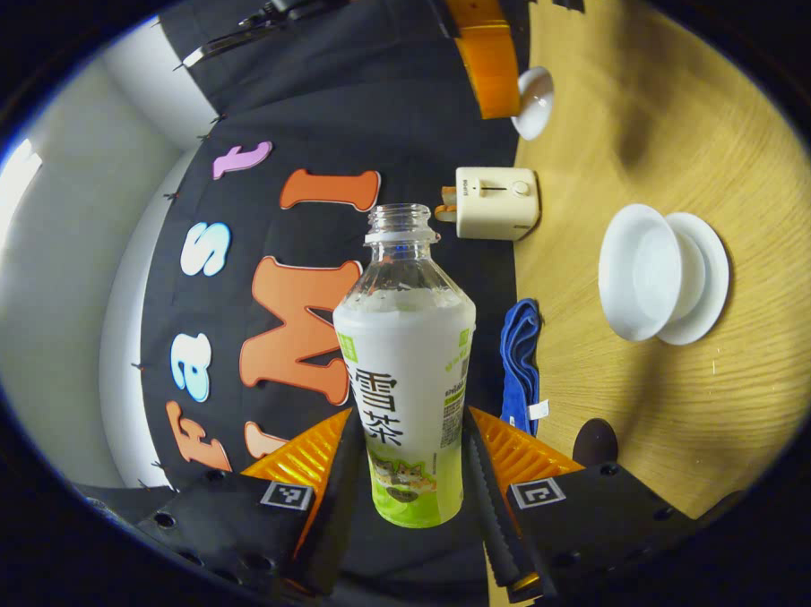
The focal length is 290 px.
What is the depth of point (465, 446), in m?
0.109
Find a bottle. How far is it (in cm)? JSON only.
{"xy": [406, 312], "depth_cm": 8.9}
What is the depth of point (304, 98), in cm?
81.0
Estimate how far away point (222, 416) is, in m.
0.577
